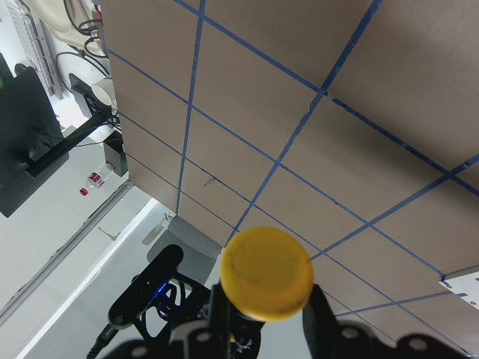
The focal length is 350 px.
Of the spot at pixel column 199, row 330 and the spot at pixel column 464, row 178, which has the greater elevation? The spot at pixel column 199, row 330.
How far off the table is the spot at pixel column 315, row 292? 38.5 centimetres.
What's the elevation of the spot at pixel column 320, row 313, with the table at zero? 39.6 centimetres.
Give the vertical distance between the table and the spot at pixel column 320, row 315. 39.7 centimetres.
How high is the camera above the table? 43.9 centimetres.
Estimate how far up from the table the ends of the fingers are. 39.6 centimetres.
